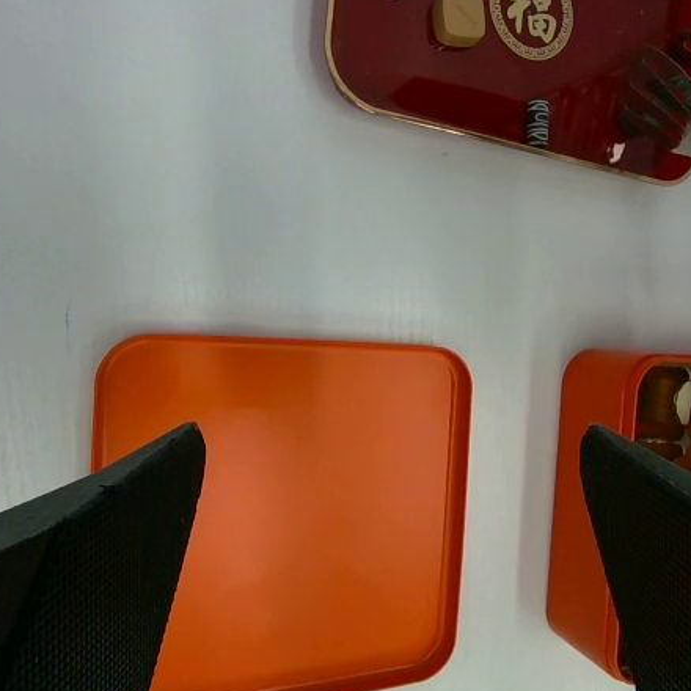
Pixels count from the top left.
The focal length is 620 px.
[request] Please indicate whether the orange lid is to the left or right of the robot's gripper in the image.
1) right
2) left
[reply] 2
[request] Which way, up or down in the image, would the orange lid have to slide to end up at the red tray at 388,62?
1) up
2) down
[reply] 1
